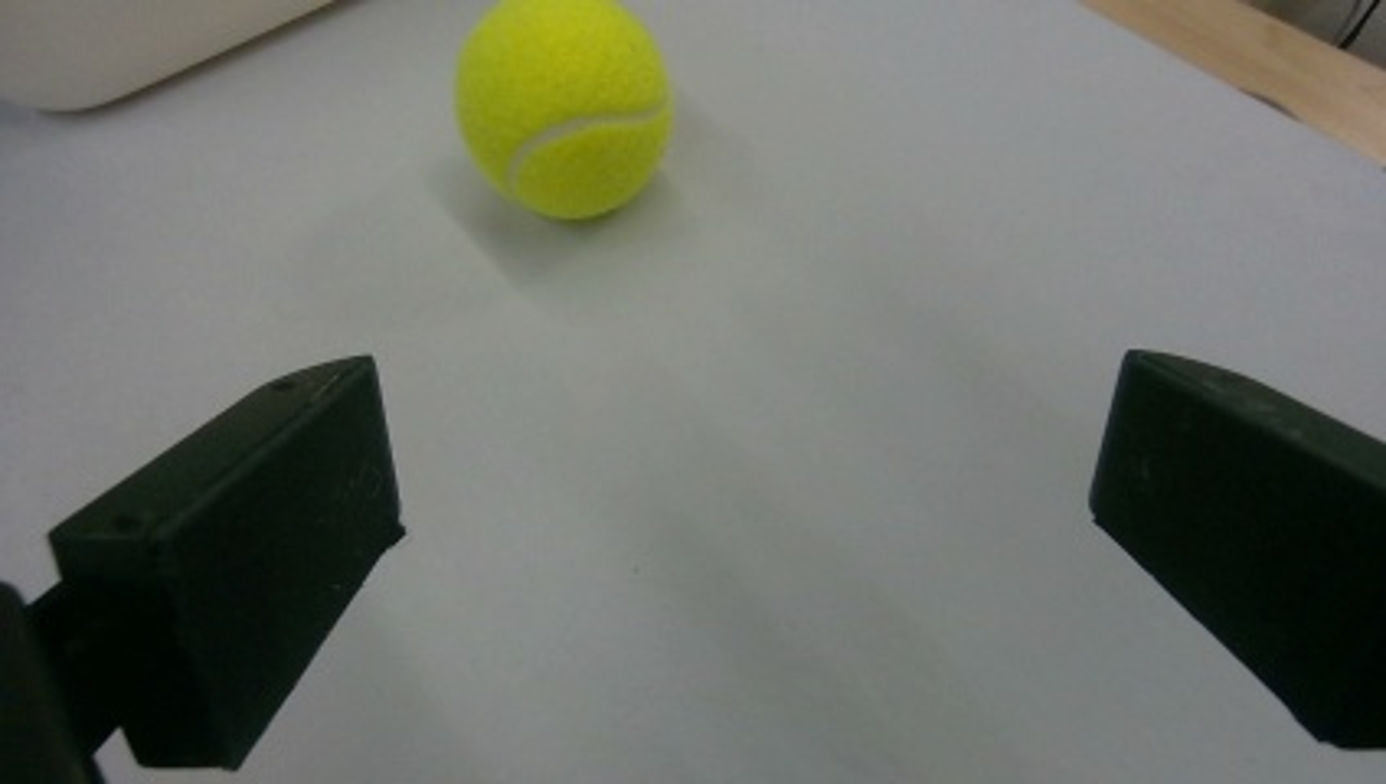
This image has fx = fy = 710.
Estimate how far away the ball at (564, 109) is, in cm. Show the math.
True size ≈ 6.3 cm
Edges: (456, 109), (671, 109)
Size in pixels = 671 - 456 = 215 px
Depth = focal length · true size / size in pixels = 710 · 6.3 / 215 = 20.8 cm
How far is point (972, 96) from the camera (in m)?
0.275
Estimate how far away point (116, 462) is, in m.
0.193
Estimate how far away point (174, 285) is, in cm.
22.3
